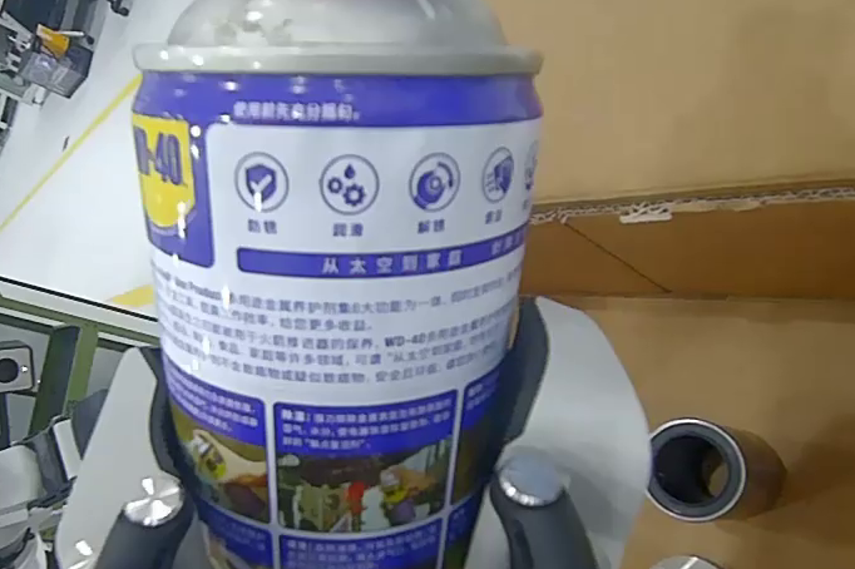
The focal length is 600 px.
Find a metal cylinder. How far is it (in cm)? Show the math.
Location: (744, 473)
Edge pixels: (714, 520), (719, 425)
Apparent size = sqrt((719 - 714)^2 + (520 - 425)^2) = 95 px
True size: about 4.5 cm
Distance = focal length * true size / apparent size = 600 * 4.5 / 95 = 28.4 cm
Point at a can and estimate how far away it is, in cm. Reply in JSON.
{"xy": [337, 138], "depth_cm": 6.8}
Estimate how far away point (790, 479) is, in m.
0.318
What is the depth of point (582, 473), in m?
0.084
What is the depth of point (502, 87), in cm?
7.3
